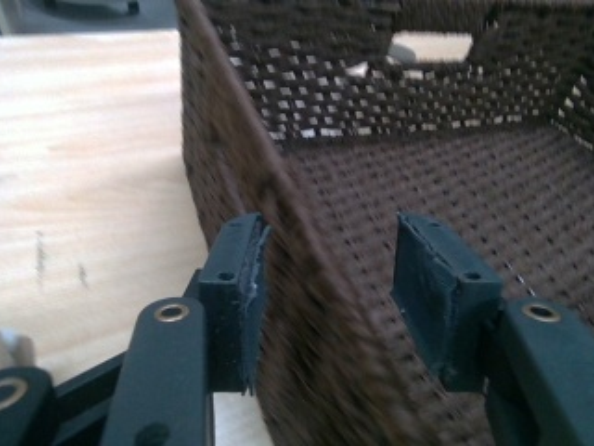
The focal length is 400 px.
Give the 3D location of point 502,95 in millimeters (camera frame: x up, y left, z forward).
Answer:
(109, -176, 347)

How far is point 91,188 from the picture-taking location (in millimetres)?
263

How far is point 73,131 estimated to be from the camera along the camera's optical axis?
29.8 cm

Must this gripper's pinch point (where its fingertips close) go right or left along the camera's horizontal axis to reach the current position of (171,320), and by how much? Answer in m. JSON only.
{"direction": "left", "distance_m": 0.028}

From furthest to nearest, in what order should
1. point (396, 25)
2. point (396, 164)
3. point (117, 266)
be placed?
point (396, 164)
point (396, 25)
point (117, 266)

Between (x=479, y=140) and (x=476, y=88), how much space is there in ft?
0.14

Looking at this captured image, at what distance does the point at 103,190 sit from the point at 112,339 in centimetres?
10.9

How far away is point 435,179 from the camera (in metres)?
0.30

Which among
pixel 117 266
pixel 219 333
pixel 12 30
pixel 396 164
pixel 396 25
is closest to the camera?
pixel 219 333

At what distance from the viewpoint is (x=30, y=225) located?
0.772 feet

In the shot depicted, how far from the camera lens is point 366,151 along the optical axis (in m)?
0.30

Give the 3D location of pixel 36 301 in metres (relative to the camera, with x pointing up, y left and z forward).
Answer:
(-0.041, 0.136, 0.205)

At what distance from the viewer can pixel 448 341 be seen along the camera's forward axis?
0.250 feet

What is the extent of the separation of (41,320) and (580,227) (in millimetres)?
350

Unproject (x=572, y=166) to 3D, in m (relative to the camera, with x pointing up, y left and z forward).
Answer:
(0.048, -0.235, 0.347)

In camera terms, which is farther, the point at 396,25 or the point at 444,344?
the point at 396,25

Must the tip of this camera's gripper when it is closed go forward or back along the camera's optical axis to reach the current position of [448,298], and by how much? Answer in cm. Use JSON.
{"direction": "back", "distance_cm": 3.7}

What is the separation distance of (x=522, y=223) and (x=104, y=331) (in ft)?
0.91

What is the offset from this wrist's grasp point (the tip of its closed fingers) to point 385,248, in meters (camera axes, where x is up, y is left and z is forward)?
(-0.009, -0.046, 0.136)

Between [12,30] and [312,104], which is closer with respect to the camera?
[312,104]

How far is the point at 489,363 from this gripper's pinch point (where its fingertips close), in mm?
52

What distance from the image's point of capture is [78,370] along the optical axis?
0.19 meters

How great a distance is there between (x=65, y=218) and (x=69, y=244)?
0.02m

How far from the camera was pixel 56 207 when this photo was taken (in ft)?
0.81

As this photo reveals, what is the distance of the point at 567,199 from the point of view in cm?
31.3

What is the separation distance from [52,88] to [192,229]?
0.20m

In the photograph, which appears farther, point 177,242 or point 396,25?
point 396,25
